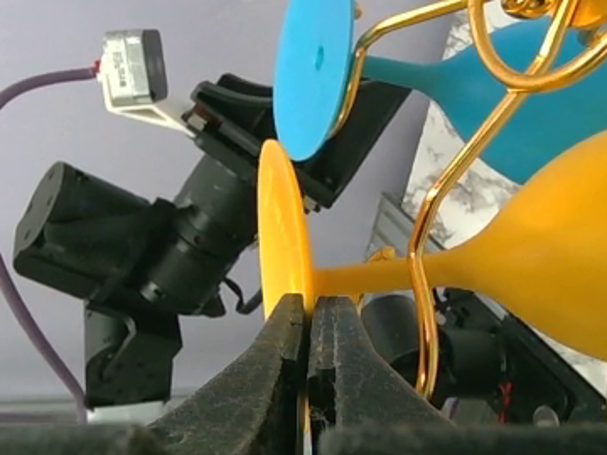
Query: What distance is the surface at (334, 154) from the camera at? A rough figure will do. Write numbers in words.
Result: Three hundred eighty-five millimetres.
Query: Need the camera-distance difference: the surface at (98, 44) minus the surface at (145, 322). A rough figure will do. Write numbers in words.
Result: Two hundred twenty-six millimetres.
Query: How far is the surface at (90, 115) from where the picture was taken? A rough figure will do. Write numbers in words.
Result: Six hundred eighty-eight millimetres.
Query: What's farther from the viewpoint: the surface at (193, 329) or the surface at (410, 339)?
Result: The surface at (193, 329).
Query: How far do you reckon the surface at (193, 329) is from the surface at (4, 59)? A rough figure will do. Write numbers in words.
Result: Three hundred seventy-two millimetres.
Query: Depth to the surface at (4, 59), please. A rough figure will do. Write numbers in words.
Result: Six hundred forty-four millimetres.
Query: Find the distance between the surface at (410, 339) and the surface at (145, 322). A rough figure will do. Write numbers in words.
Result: Two hundred ten millimetres.
